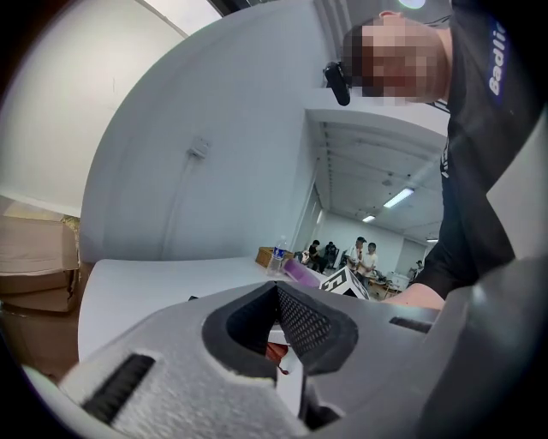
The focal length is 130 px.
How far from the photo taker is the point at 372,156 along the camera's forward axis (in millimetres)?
1717

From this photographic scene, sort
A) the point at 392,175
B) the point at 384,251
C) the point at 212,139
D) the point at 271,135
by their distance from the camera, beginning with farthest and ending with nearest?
the point at 384,251 > the point at 392,175 > the point at 271,135 > the point at 212,139

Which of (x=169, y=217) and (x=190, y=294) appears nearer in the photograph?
(x=190, y=294)

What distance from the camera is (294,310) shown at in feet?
0.254

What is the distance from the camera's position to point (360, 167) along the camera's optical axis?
2131 millimetres

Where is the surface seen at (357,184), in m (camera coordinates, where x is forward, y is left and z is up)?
(2.761, -1.997, 0.827)

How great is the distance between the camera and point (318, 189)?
3.514 m

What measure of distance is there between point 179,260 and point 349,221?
4509mm

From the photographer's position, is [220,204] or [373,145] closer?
[220,204]

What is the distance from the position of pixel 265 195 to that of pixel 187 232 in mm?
672

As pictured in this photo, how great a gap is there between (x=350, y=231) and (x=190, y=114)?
15.026 feet

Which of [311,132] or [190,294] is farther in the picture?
[311,132]

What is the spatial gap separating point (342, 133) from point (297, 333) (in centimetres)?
225.0

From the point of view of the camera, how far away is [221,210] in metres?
0.711

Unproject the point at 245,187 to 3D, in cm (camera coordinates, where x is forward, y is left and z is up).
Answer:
(83.0, 19.4, 20.9)

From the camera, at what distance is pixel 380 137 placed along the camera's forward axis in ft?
4.289

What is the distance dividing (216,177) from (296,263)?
25.30 inches

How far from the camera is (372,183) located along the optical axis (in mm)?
2416

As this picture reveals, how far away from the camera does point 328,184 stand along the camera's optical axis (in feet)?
10.775

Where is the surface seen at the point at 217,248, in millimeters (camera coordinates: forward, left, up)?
(764, 357, -184)

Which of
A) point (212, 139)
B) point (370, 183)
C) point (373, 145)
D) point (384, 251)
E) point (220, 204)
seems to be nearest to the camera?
point (212, 139)

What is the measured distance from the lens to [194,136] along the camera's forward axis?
1.468 ft

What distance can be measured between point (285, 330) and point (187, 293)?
1.293 ft
